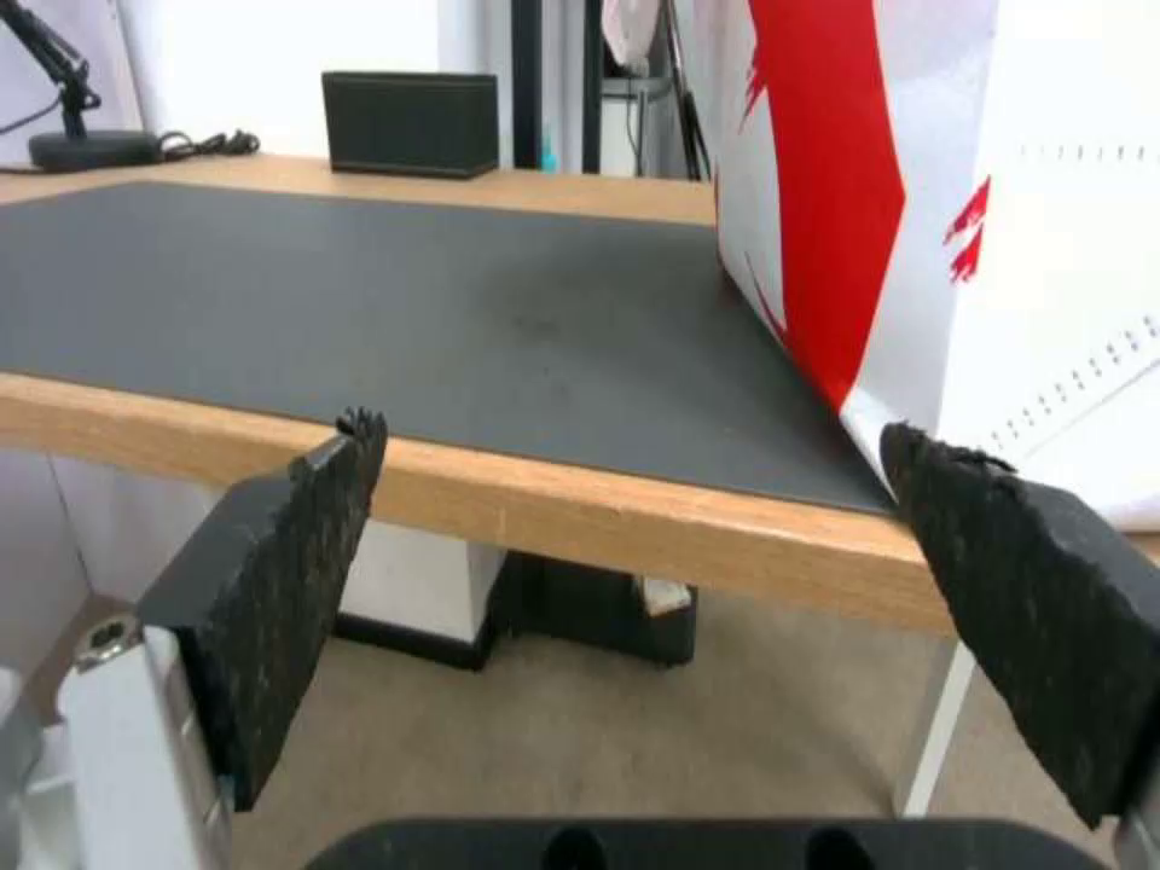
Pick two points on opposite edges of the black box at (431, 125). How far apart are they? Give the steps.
Actual size ≈ 22.2 cm
Edges: (328, 123), (497, 127)
Size in the image = √((497 - 328)² + (127 - 123)²) = 169 px
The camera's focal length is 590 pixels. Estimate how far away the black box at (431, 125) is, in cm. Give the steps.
Distance = focal length × actual size / size in the image = 590 × 22.2 / 169 = 77.5 cm
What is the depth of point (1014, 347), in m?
0.180
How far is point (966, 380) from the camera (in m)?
0.182
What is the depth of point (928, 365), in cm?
18.5
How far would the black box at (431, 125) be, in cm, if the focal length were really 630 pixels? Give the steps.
Distance = focal length × actual size / size in the image = 630 × 22.2 / 169 = 82.8 cm
